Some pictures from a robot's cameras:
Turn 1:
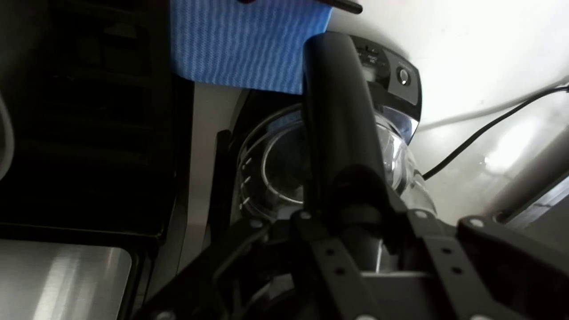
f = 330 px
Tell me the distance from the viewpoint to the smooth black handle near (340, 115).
Roughly 0.157 m.
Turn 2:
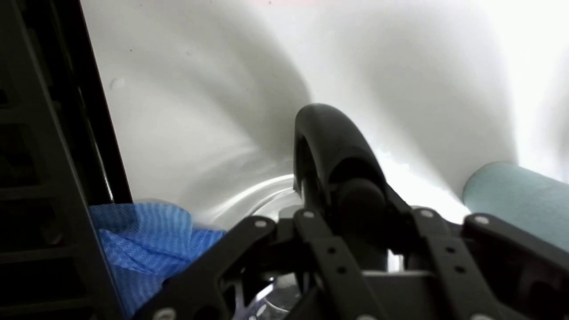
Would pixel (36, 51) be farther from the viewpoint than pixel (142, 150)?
no
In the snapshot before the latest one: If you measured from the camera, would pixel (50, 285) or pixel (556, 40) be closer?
Pixel (50, 285), by the look of it.
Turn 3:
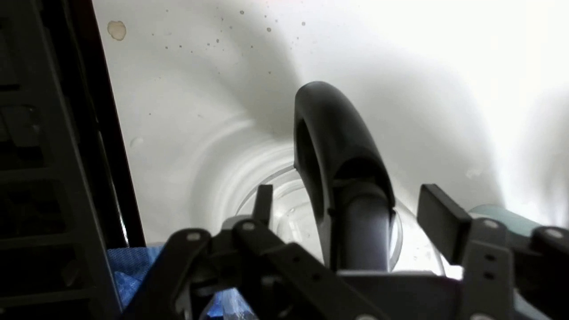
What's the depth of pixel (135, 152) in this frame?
Maybe 0.255 m.
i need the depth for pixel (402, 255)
It's roughly 0.313 m from the lens.
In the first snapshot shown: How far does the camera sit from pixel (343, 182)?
It's 0.144 m away.
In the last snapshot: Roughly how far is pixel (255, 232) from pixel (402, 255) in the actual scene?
roughly 0.241 m
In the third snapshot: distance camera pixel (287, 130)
Roughly 0.261 m.
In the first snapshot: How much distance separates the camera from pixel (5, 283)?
0.241 m from the camera.
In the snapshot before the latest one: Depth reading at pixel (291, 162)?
The depth is 0.260 m.
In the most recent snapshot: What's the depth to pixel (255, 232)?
The depth is 0.116 m.
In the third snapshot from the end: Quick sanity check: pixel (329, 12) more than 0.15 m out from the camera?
yes
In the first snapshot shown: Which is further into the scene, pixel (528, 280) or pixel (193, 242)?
Pixel (193, 242) is the more distant one.
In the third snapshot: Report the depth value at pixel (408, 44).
Approximately 0.247 m.
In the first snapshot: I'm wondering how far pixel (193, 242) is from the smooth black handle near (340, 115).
Looks like 0.388 m.
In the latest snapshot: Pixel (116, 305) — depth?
Around 0.260 m.
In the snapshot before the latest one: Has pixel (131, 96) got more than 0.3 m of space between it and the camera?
no
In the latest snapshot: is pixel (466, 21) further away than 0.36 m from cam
no
